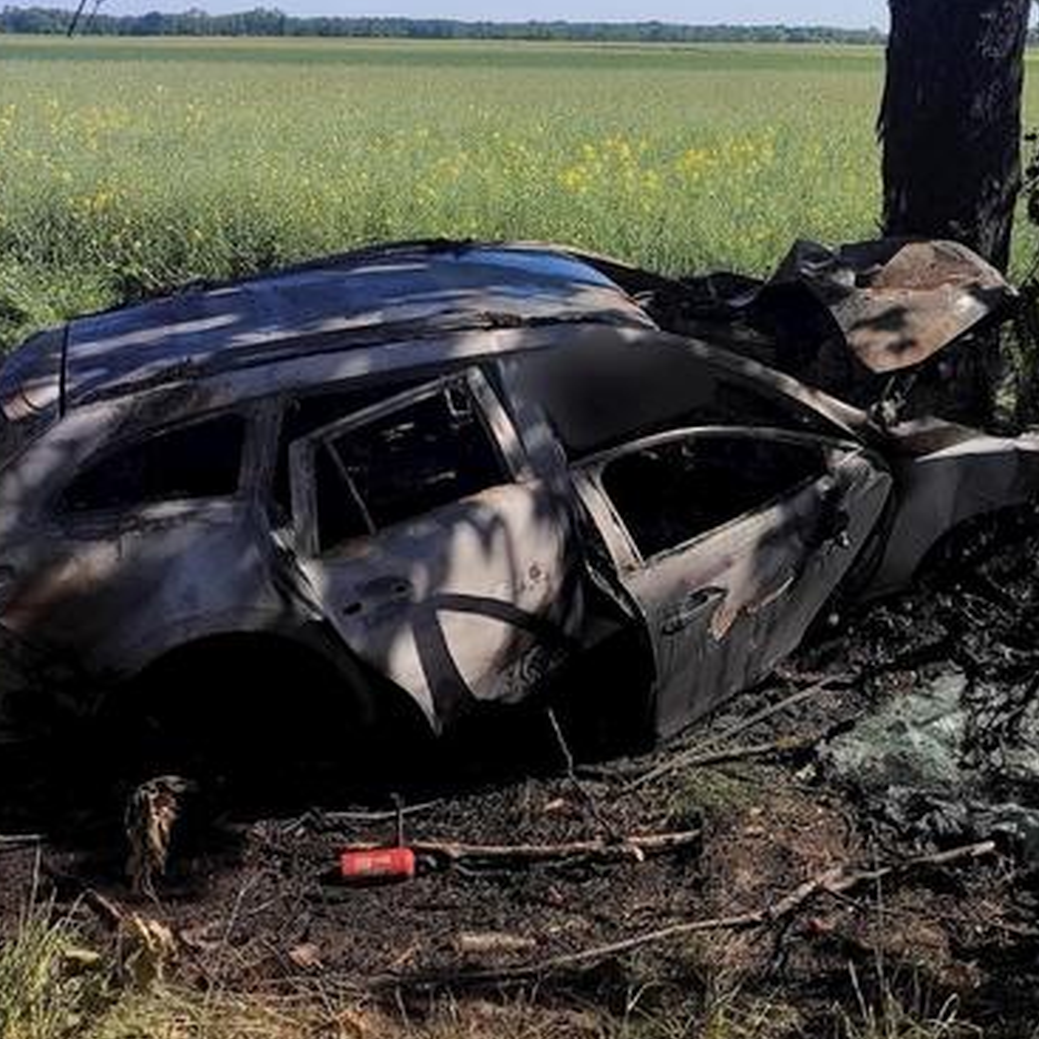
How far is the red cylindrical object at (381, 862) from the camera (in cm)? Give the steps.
Opposite edges: (335, 866), (417, 862)
Physical span ~ 24.5 cm
Span in pixels = sqrt((417 - 335)**2 + (866 - 862)**2) = 82 px
Focal length ~ 1440 px
Depth = focal length * physical span / span in pixels = 1440 * 24.5 / 82 = 430.2 cm
